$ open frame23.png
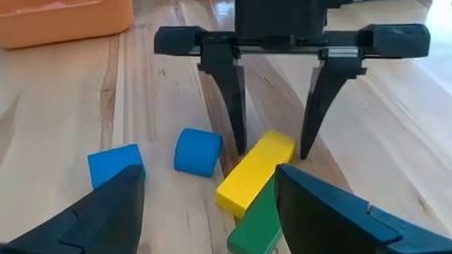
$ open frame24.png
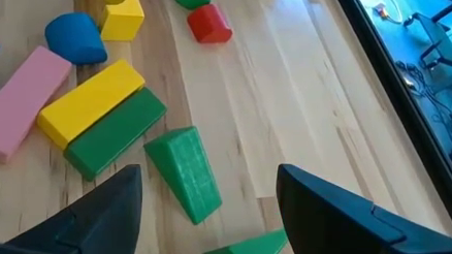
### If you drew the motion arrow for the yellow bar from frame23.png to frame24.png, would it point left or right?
Left.

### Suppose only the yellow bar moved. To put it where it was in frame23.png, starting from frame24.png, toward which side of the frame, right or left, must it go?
Right.

